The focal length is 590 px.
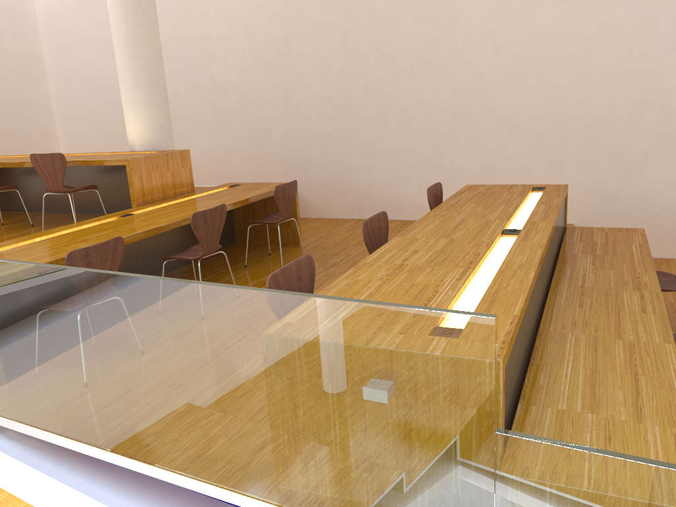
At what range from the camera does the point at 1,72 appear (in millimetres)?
7465

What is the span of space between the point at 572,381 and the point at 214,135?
5953 mm

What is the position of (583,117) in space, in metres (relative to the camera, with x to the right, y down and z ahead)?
(2.31, -1.28, 5.51)

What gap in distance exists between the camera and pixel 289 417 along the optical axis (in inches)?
73.2

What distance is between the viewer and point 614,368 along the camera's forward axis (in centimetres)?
217

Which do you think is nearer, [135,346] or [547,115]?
[135,346]

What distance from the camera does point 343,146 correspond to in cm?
656

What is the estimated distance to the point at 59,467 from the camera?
2.61 m

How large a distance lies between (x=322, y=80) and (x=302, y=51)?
391 millimetres

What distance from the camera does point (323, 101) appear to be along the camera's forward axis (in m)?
6.53

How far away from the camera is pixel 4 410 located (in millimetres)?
2685

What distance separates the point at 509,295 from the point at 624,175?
4084mm

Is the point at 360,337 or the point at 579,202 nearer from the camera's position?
the point at 360,337

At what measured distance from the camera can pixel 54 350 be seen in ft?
7.81

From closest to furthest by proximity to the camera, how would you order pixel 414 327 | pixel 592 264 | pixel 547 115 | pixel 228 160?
pixel 414 327 < pixel 592 264 < pixel 547 115 < pixel 228 160

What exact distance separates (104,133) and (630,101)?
6.37 meters

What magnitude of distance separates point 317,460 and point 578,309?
5.13 ft

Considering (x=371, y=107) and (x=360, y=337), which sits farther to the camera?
(x=371, y=107)

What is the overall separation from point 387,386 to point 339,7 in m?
5.42

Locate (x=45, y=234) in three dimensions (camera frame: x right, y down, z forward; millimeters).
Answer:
(-1890, -126, 3787)

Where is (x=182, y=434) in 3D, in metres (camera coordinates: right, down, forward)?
(-0.57, 0.66, 2.13)

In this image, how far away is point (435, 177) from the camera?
623 centimetres

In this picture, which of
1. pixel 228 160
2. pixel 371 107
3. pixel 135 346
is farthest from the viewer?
pixel 228 160
